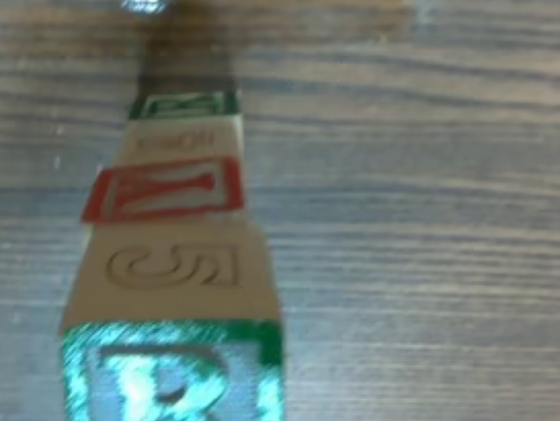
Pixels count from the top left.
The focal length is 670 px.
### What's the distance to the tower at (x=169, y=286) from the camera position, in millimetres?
I'd say 95mm.

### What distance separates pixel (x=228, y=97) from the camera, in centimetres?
I'd estimate 19cm.

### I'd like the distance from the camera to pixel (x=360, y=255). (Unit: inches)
Pixel (x=360, y=255) sits about 9in away.

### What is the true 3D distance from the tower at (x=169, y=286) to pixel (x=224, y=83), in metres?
Estimated: 0.11m.

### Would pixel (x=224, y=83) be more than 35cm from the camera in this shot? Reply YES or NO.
NO

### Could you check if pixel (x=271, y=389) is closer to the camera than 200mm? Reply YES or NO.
YES

